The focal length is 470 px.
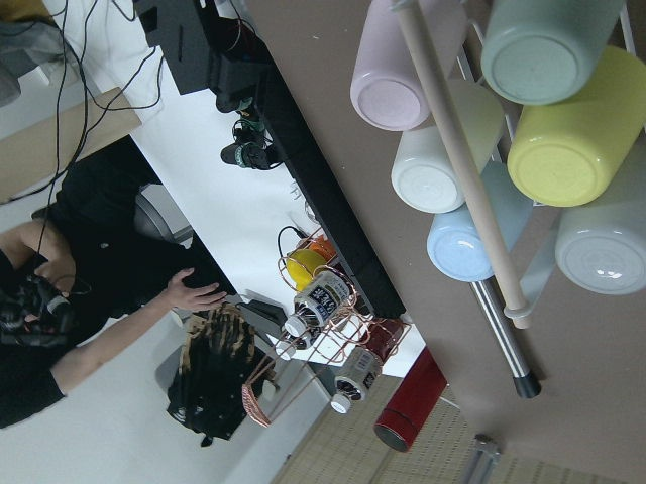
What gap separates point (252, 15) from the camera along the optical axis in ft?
1.743

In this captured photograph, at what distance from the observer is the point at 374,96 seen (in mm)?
307

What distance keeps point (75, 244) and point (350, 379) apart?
3.227ft

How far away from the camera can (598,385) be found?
0.572 metres

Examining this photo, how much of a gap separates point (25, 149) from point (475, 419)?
980 mm

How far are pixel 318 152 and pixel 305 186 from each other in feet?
0.162

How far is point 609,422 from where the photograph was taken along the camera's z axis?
601 millimetres

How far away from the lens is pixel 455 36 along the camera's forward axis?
1.056 feet

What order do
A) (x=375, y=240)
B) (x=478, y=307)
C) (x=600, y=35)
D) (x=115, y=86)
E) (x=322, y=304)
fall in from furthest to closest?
(x=115, y=86) → (x=322, y=304) → (x=375, y=240) → (x=478, y=307) → (x=600, y=35)

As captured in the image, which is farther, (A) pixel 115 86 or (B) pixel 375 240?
(A) pixel 115 86

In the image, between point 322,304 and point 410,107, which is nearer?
point 410,107

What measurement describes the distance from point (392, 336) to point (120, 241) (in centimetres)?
95.7

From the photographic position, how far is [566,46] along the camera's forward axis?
0.232 meters

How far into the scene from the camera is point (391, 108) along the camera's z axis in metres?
0.309

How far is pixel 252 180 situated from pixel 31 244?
758 millimetres

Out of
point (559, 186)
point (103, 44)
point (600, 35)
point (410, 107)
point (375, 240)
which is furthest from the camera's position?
point (103, 44)

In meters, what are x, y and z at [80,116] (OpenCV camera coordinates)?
(-0.505, -0.267, 0.973)

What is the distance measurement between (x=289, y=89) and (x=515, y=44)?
14.40 inches

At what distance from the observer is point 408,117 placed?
308mm

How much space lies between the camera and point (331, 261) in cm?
74.8

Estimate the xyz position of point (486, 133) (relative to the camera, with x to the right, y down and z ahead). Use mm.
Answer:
(114, -78, 328)

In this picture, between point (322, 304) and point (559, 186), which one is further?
point (322, 304)

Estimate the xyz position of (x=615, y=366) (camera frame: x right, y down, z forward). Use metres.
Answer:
(0.335, 0.140, 0.537)
